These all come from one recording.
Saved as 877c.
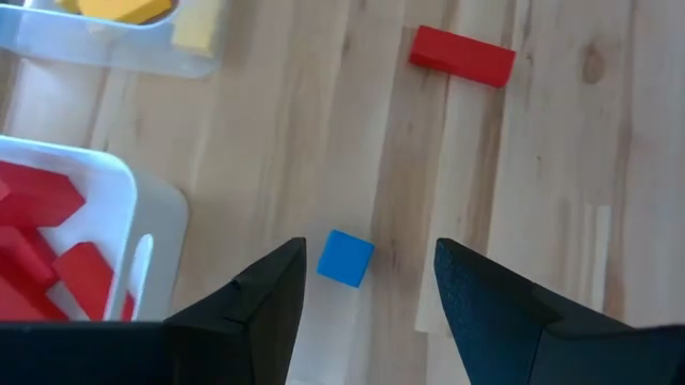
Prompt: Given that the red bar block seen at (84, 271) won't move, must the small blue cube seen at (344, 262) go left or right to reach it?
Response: left

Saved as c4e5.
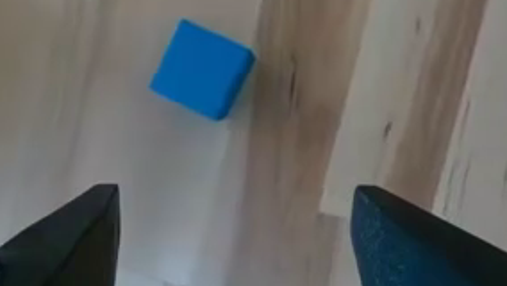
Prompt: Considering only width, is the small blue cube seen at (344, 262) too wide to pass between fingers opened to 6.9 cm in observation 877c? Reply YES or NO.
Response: NO

